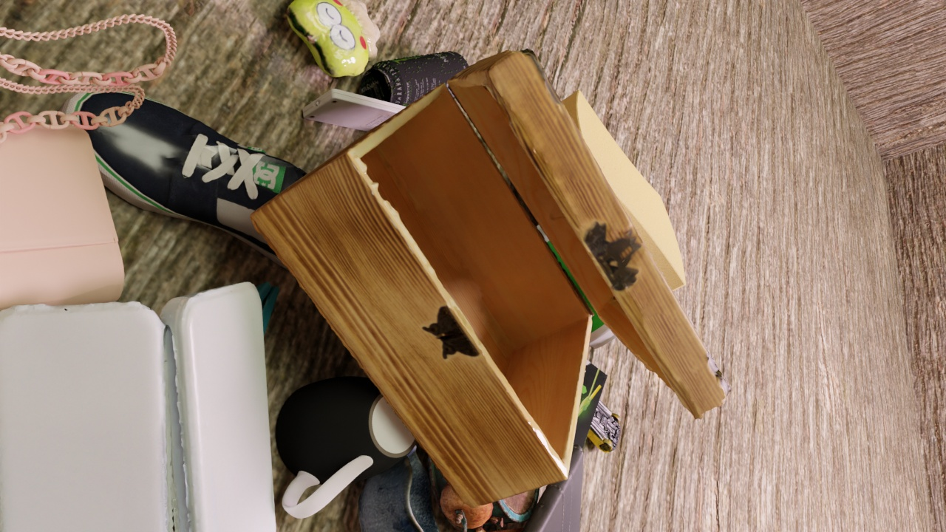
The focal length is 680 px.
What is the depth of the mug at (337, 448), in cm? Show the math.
Edge pixels: (282, 506), (409, 430)
Physical size ≈ 11.5 cm
Apparent size = √((409 − 282)² + (506 − 430)²) = 148 px
Depth = focal length × physical size / apparent size = 680 × 11.5 / 148 = 52.8 cm
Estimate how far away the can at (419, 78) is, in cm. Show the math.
Edge pixels: (359, 83), (467, 66)
Physical size ≈ 11.8 cm
Apparent size = √((467 − 359)² + (83 − 66)²) = 109 px
Depth = focal length × physical size / apparent size = 680 × 11.8 / 109 = 73.6 cm
